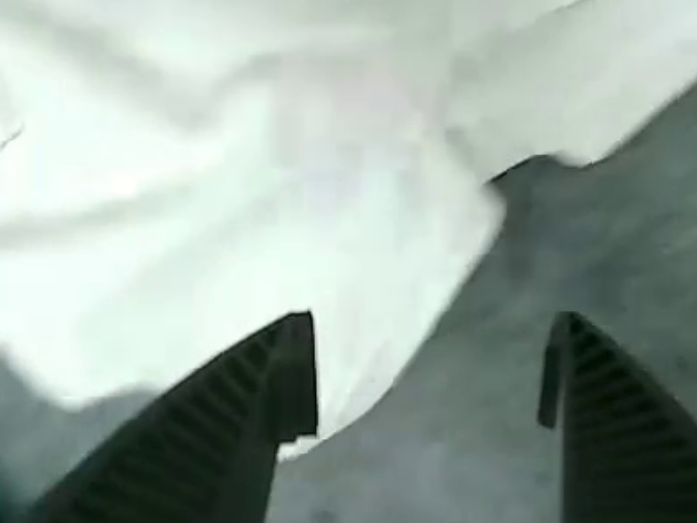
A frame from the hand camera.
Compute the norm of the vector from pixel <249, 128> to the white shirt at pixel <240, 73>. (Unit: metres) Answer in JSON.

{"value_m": 0.018}

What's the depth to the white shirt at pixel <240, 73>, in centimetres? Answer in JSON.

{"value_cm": 24.6}

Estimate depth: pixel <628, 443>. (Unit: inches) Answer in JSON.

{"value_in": 3.8}

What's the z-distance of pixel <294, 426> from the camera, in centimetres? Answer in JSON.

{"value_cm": 12.3}

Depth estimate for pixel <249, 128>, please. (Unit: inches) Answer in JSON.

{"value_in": 9.7}

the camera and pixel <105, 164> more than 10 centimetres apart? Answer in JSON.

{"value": true}

